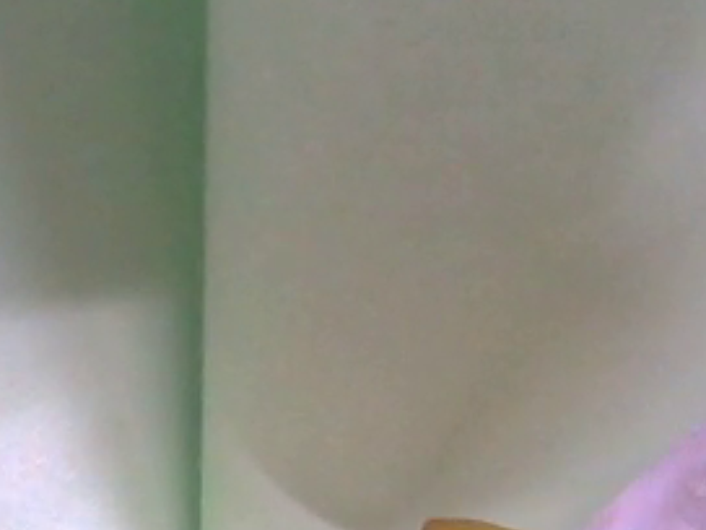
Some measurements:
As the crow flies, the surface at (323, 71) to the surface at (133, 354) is 35 mm.
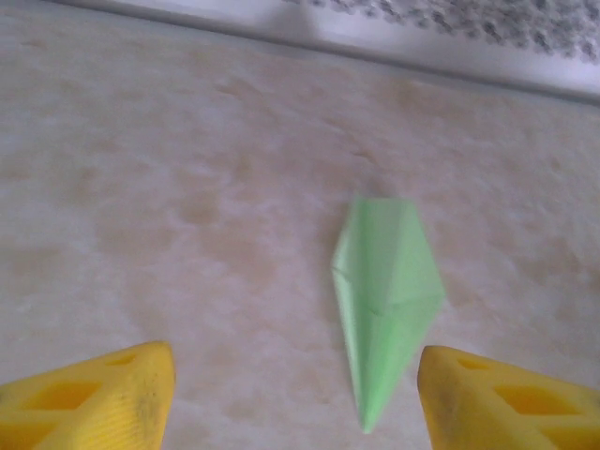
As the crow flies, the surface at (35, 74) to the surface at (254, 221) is 274 mm.
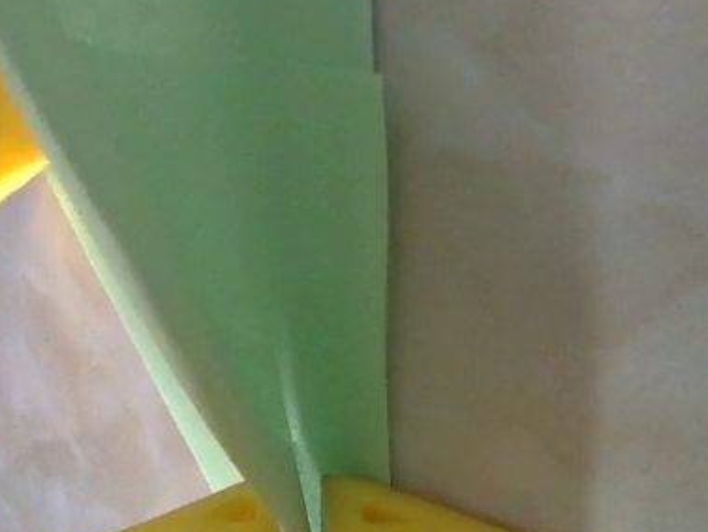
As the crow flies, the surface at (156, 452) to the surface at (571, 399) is 83 mm.
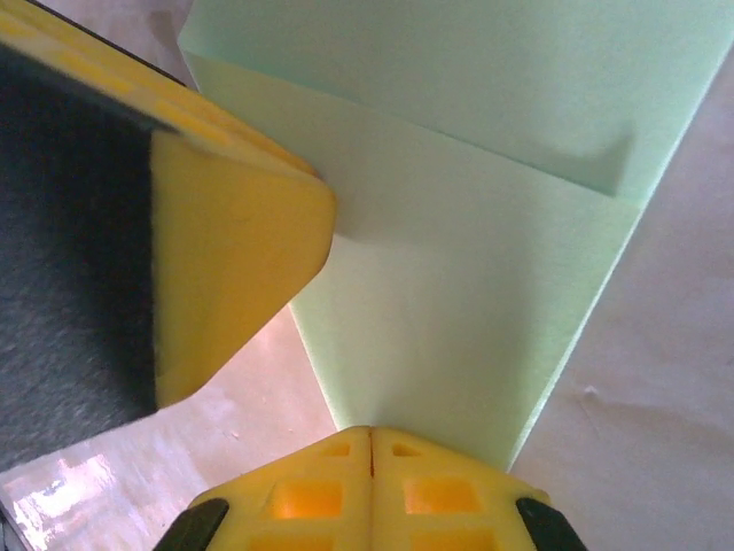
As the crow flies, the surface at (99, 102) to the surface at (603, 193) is 61 mm.
